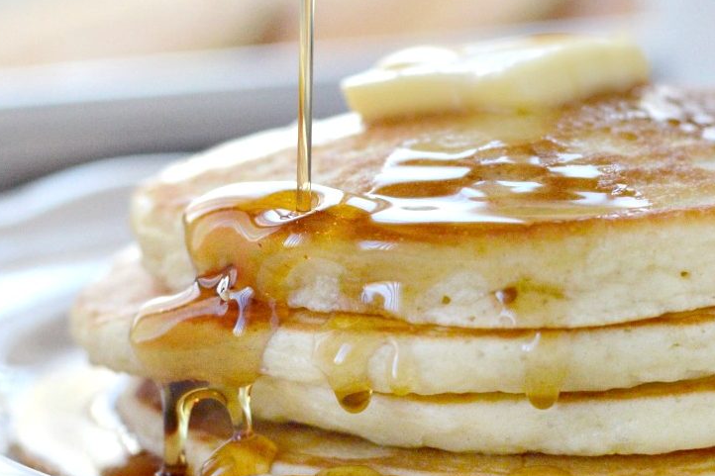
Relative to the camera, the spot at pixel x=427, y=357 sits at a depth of 0.307 meters.
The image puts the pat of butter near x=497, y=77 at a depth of 0.349 meters.
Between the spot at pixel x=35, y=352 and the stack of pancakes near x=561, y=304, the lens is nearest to the stack of pancakes near x=561, y=304.
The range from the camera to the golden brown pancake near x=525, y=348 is 0.308 meters.
